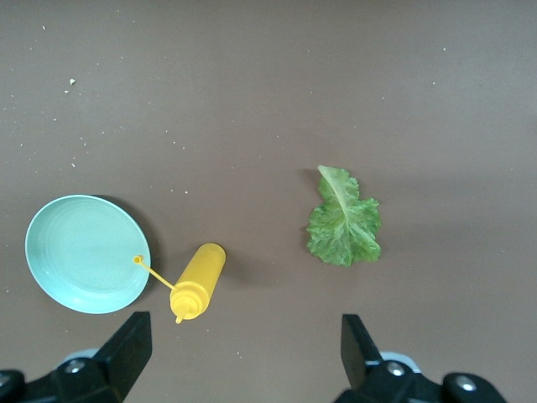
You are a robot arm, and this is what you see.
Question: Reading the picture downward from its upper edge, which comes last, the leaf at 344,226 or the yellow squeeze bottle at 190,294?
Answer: the yellow squeeze bottle

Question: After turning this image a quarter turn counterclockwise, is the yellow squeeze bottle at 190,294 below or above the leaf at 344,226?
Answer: below

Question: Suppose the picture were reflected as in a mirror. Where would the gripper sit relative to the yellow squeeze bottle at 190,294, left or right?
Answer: left

